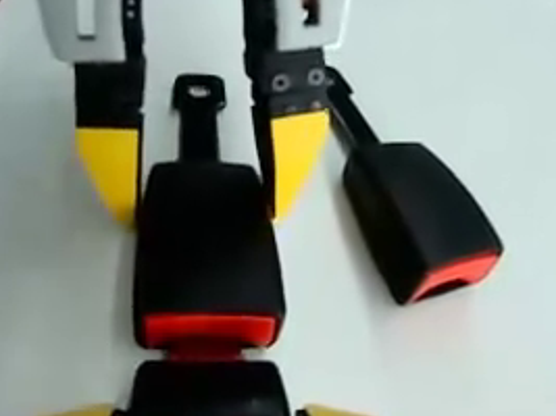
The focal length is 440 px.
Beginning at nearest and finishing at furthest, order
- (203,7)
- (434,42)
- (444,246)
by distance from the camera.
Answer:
(444,246)
(203,7)
(434,42)

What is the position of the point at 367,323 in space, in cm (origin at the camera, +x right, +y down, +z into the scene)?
(3.7, 4.5, 17.0)

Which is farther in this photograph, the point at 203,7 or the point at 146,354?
the point at 203,7

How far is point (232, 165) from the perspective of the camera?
0.173 metres

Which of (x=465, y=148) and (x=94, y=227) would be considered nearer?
(x=94, y=227)

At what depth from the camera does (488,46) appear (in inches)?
13.97

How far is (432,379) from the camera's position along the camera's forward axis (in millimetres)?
160

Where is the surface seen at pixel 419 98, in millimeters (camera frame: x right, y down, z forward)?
(94, -70, 272)

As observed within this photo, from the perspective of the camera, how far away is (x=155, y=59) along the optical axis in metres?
0.245

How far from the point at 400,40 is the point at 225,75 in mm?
154

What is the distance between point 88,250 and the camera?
163mm

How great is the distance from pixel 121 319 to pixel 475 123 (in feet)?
0.802

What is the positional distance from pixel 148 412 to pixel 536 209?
23.9 cm

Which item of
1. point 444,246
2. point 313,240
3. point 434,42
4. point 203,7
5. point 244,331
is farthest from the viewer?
point 434,42

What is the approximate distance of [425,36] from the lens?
1.089ft

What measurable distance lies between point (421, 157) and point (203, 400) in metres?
0.149

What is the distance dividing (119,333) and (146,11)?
0.757 ft

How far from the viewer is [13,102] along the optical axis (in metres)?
0.204

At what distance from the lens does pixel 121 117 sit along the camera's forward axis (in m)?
0.136

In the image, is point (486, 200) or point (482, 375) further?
point (486, 200)

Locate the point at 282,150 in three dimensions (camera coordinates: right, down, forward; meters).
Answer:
(0.002, -0.020, 0.157)

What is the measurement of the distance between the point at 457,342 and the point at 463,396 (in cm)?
2.4

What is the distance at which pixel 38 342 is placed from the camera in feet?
0.448
